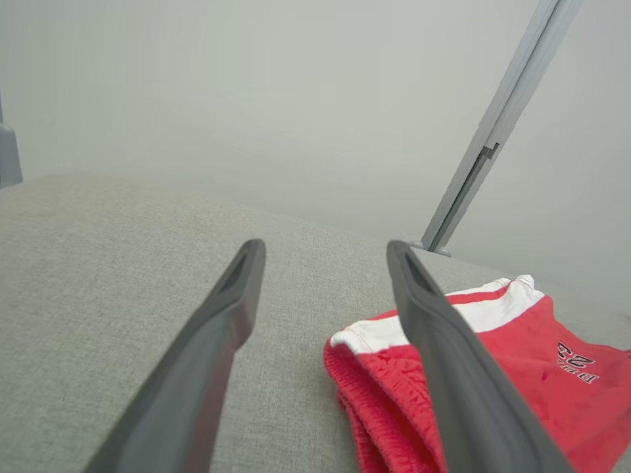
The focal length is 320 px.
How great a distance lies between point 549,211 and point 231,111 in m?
0.72

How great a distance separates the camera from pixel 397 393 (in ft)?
0.57

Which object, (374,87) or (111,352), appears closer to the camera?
(111,352)

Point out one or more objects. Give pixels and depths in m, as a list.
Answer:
- garment (540, 341): 0.284 m

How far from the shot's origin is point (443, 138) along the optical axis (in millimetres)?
635

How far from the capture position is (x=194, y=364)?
0.210ft

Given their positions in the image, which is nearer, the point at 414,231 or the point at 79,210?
the point at 79,210

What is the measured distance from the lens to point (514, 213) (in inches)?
27.69

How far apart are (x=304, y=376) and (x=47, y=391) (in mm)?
146

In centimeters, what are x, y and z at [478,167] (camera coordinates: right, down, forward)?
(34.8, -14.9, 66.5)

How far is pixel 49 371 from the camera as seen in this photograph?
7.53 inches

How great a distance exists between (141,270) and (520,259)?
2.638 ft

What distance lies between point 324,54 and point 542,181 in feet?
1.73

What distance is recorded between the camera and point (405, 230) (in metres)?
0.74

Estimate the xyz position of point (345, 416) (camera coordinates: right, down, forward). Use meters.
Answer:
(0.019, 0.114, 0.206)

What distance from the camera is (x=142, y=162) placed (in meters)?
0.73

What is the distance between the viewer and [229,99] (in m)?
0.64

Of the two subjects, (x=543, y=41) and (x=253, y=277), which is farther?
(x=543, y=41)
